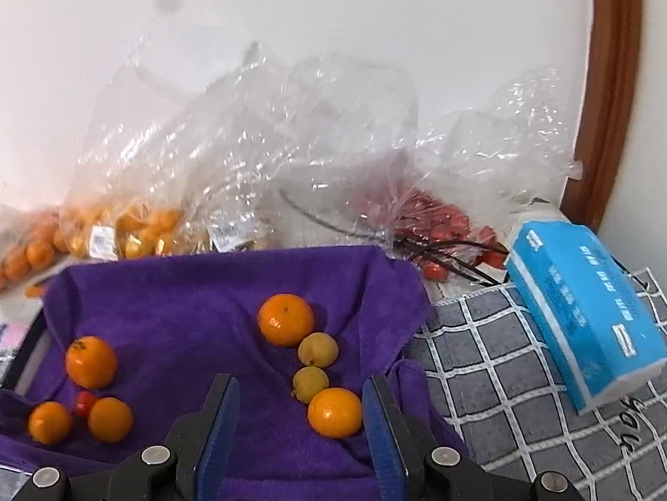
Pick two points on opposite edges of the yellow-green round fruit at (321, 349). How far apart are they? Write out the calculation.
Real size ≈ 2.8 cm
Endpoints: (299, 346), (338, 352)
Size in pixels = √((338 − 299)² + (352 − 346)²) = 39 px
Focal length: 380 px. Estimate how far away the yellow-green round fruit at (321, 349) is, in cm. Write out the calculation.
Depth = focal length × real size / size in pixels = 380 × 2.8 / 39 = 27.3 cm
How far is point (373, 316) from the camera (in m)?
0.28
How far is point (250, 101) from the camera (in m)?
0.29
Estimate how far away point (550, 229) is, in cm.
26.0
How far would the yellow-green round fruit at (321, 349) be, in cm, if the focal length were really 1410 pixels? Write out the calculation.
Depth = focal length × real size / size in pixels = 1410 × 2.8 / 39 = 101.2 cm
